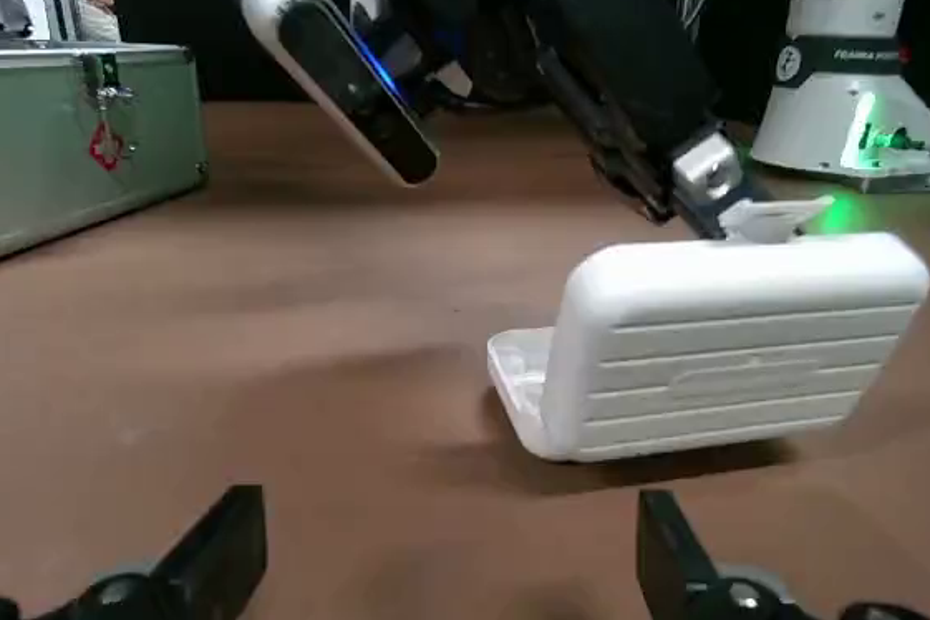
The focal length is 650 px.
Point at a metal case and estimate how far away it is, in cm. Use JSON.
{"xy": [77, 131], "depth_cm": 42.8}
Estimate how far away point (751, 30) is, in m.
1.134
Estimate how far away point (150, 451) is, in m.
0.227
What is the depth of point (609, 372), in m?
0.184
